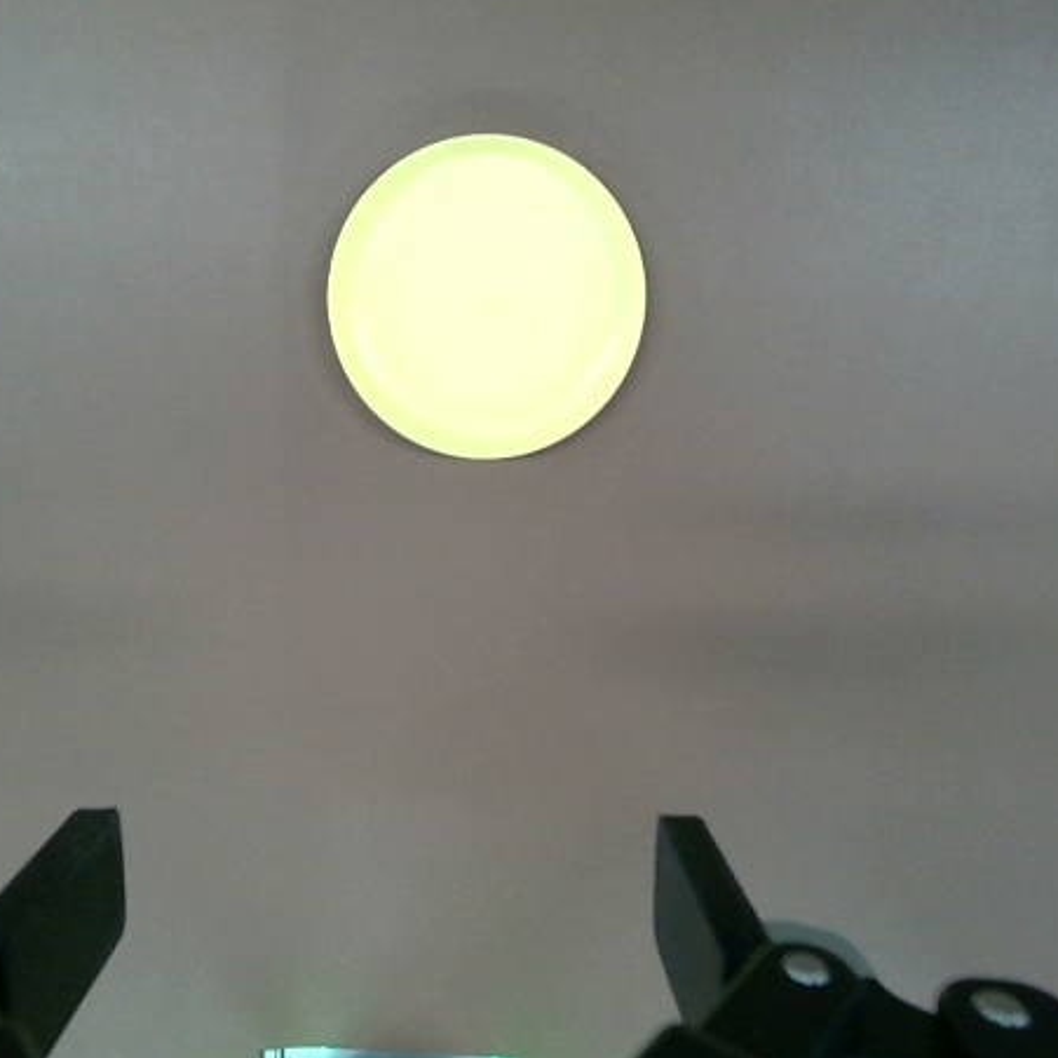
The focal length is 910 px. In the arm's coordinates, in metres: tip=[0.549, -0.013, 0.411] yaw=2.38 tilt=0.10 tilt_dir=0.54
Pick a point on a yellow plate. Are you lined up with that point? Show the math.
Yellow plate: pixel (486, 280)
Where the gripper would land: (452, 464)
Error right in the image ≈ 0.022 m
Error up in the image ≈ 0.111 m
Image right, in the arm's axes = (cos(yaw), sin(yaw)) = (cos(2.38), sin(2.38)) = (-0.724, 0.690)
Image up, in the arm's axes = (-sin(yaw), cos(yaw)) = (-0.690, -0.724)
Move = error right × image right + error up × image up = 0.022 × (-0.724, 0.690) + 0.111 × (-0.690, -0.724) = (-0.093, -0.065) m
Target = tip + move = (0.549, -0.013) + (-0.093, -0.065) = (0.456, -0.078) m
Length of the move = √((-0.093)² + (-0.065)²) = 0.113 m
Lined up (within 0.02 m)? 0.113 ≥ 0.02, so no
